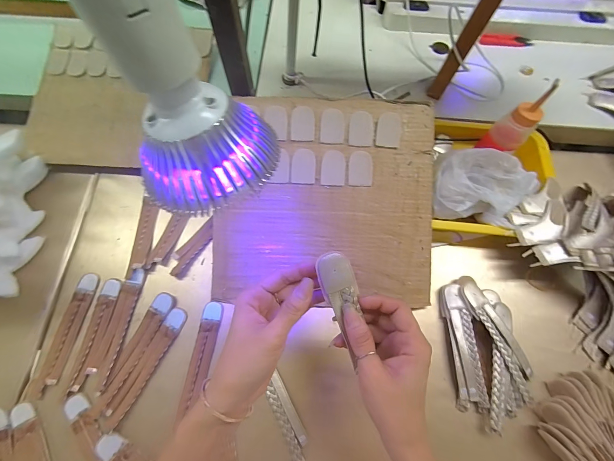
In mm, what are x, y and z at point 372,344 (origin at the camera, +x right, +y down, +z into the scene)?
(57, 101, 245)

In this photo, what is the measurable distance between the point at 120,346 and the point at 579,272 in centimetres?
63.8

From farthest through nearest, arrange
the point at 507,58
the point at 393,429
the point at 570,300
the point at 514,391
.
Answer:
1. the point at 507,58
2. the point at 570,300
3. the point at 514,391
4. the point at 393,429

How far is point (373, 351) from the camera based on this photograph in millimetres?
241

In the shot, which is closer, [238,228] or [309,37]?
[238,228]

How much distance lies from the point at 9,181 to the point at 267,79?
0.40 metres

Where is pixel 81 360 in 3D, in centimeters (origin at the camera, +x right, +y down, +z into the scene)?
(-28.8, 16.5, 35.3)

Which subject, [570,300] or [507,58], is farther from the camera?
[507,58]

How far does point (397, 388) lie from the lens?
225 millimetres

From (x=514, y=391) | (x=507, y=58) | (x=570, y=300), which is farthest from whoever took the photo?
(x=507, y=58)

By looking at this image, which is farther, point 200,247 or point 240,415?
point 200,247

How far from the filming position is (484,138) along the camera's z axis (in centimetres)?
42.8

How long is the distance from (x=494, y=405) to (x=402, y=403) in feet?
0.65

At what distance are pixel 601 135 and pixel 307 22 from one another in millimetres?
537

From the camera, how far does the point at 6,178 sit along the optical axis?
371mm

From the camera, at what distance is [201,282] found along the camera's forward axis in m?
0.40

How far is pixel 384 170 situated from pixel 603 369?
1.268 feet

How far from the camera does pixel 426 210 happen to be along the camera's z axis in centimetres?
38.4

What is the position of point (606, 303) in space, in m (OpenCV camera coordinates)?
(0.398, 0.097, 0.368)

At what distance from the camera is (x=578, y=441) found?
30.3 centimetres

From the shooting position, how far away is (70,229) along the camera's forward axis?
16.67 inches

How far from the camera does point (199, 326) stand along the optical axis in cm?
37.4

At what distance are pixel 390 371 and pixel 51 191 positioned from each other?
54.8 cm
